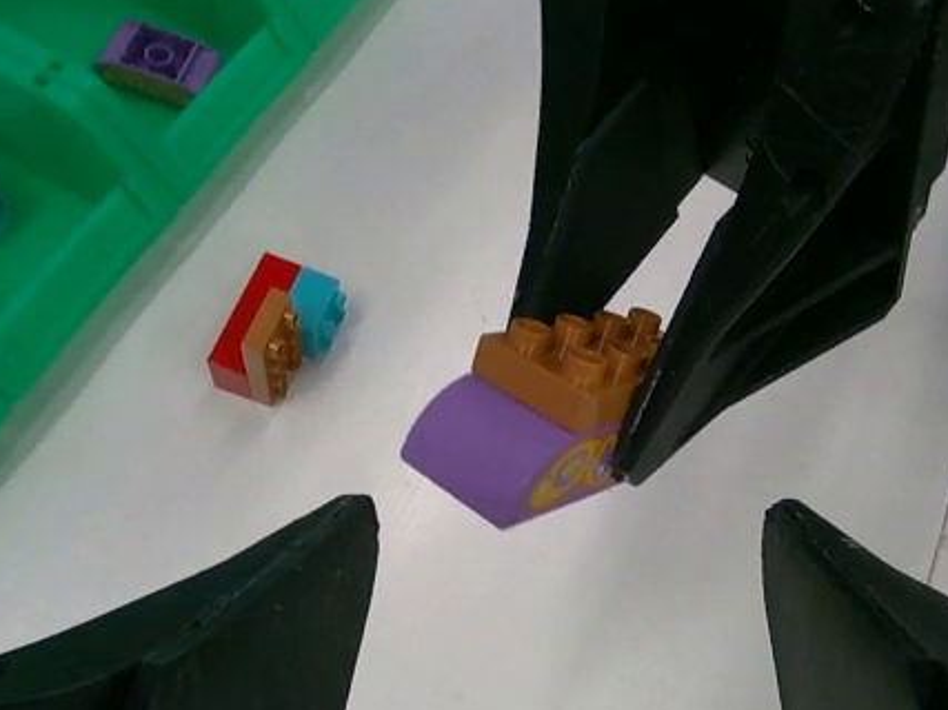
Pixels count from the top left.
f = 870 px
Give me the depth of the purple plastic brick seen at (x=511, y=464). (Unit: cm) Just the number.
17.5
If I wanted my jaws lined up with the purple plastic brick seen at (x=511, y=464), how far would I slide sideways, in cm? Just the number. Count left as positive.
+1.1
